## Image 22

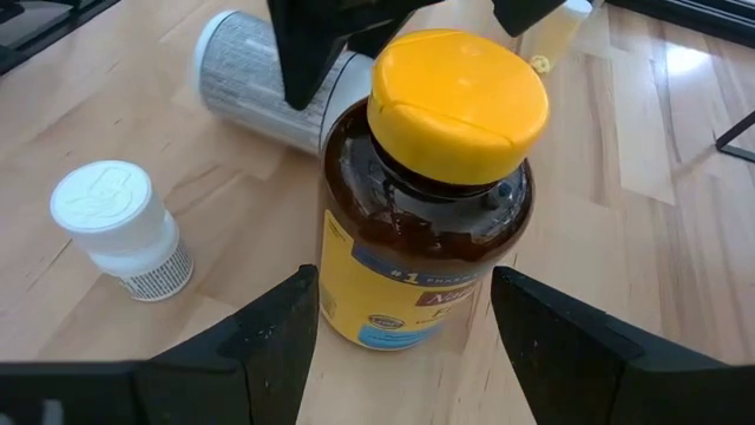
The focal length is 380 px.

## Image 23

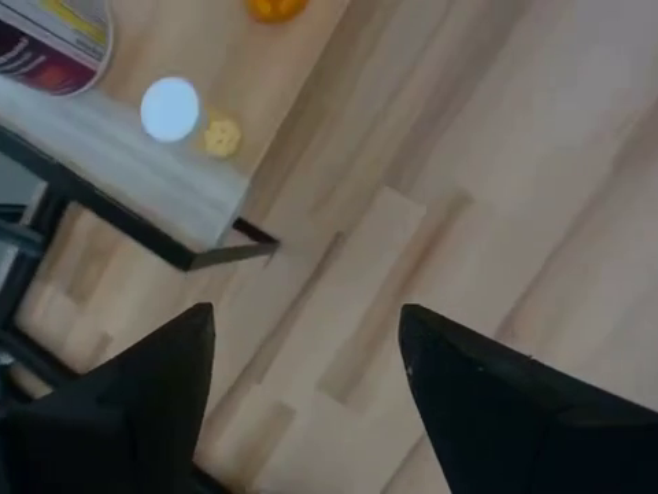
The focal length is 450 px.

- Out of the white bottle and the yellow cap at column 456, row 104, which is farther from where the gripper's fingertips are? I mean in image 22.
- The white bottle.
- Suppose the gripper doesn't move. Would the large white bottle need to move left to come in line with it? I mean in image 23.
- No.
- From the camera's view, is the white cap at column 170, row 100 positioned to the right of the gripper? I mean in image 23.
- No.
